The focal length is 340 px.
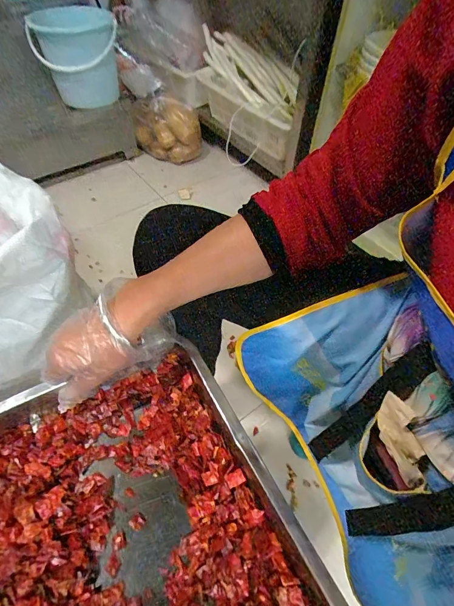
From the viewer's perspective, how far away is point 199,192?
4.086 feet

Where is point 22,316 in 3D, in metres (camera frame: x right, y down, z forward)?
(-0.299, 0.020, 0.499)

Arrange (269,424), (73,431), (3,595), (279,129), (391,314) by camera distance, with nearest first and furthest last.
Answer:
(3,595) < (73,431) < (391,314) < (269,424) < (279,129)

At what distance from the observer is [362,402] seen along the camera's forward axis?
0.43 meters

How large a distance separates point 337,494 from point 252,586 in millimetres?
262

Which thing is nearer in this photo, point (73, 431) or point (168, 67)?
point (73, 431)

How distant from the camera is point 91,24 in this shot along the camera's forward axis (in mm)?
1002

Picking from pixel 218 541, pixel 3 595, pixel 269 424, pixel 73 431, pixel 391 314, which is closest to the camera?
pixel 3 595

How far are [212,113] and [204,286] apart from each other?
1178 mm

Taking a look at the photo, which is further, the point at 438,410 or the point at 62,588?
the point at 438,410

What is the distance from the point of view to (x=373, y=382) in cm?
41.0

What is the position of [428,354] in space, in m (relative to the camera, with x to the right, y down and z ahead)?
(0.198, 0.051, 0.337)

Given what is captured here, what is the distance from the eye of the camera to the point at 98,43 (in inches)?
43.67

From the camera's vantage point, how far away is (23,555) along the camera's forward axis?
11.04 inches

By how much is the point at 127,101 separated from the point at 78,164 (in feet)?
1.18

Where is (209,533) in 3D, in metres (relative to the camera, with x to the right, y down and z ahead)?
(-0.016, 0.211, 0.313)

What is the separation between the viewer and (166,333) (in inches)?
15.19

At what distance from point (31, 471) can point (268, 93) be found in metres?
1.23

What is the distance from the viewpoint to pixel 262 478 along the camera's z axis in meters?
0.32

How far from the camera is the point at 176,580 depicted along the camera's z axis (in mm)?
298

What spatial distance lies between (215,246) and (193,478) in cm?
24.0

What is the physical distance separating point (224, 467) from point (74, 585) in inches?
6.04

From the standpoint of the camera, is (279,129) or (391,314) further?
(279,129)
